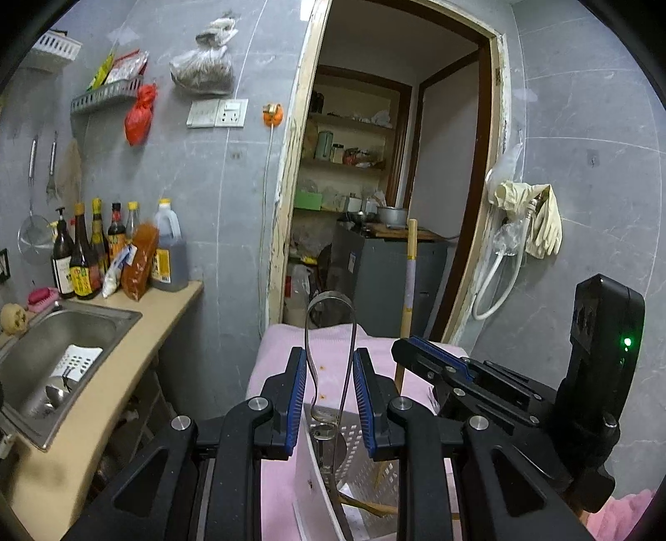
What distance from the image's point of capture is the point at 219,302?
2.461 feet

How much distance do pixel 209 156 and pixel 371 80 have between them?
1.69 meters

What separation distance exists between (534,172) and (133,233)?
1.35 meters

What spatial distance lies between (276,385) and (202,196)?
2.278 ft

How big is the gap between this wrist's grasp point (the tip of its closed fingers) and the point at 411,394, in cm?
35.2

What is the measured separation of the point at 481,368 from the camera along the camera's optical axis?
150 mm

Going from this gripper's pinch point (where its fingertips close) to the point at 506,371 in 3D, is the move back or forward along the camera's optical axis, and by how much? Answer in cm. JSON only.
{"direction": "forward", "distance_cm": 2.6}

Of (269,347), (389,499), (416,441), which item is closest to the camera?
(416,441)

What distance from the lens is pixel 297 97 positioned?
1.844 feet

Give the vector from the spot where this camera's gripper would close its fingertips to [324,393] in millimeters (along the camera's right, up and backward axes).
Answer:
(-8, -131, -260)

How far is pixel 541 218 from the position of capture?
0.56 m

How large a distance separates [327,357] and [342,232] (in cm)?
104.9

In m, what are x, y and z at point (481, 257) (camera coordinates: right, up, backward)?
(0.558, 0.121, -0.816)

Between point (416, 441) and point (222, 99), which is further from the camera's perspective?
point (222, 99)

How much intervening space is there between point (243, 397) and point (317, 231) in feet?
4.78

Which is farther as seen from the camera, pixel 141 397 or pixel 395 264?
pixel 395 264

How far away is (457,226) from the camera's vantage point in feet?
3.89

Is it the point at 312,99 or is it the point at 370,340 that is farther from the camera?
the point at 312,99

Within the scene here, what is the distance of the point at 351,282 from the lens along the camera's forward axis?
1240 millimetres

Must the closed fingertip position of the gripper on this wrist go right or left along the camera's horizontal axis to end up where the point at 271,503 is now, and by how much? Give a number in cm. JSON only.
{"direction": "left", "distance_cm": 6.5}

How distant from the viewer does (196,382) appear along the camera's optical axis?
2.775ft

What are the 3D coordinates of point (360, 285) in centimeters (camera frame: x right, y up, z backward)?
(14.6, 2.3, -118.1)

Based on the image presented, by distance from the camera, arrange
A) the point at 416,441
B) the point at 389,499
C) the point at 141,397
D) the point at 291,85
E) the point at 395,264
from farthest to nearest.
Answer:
the point at 395,264, the point at 141,397, the point at 291,85, the point at 389,499, the point at 416,441

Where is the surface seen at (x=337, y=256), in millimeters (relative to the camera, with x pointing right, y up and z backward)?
(48, 198, -1482)

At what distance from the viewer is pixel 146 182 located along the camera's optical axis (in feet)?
1.85

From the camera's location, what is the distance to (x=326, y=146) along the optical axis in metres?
1.73

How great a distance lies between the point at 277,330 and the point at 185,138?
1.932 feet
